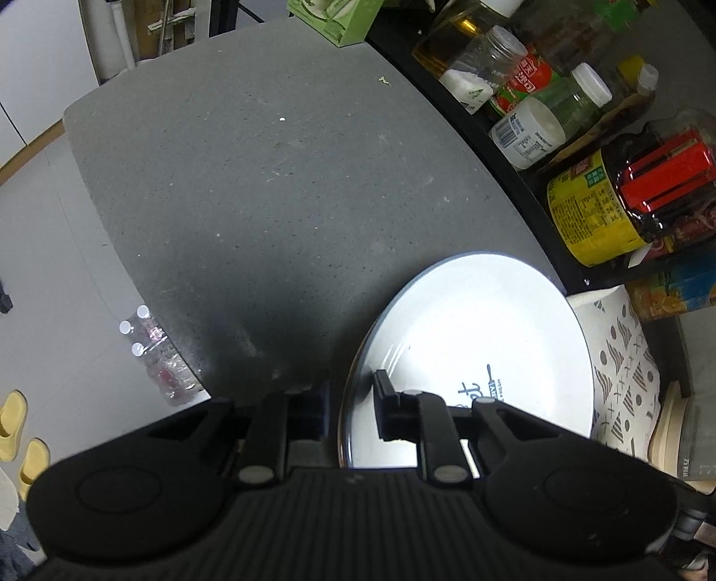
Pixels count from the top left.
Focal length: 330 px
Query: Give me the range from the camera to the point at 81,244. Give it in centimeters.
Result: 77.0 centimetres
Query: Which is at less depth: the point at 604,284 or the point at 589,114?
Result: The point at 589,114
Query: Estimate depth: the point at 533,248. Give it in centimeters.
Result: 27.8 centimetres
